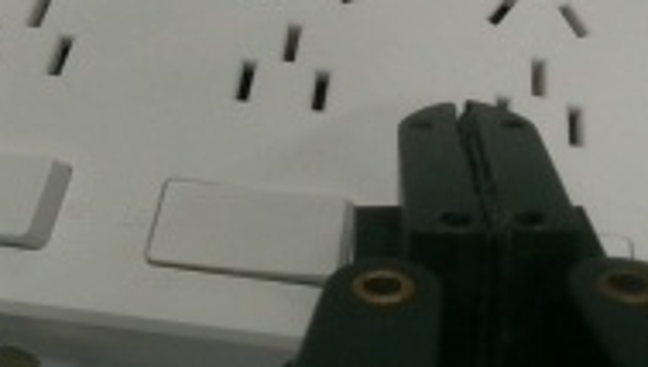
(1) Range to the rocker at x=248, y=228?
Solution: 113 millimetres
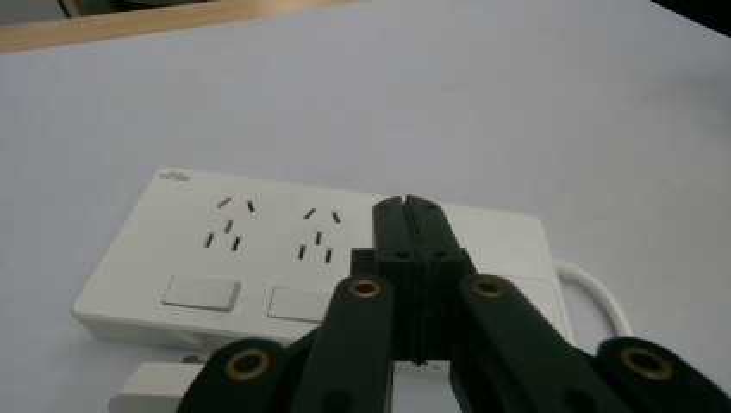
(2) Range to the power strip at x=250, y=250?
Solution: 174 millimetres
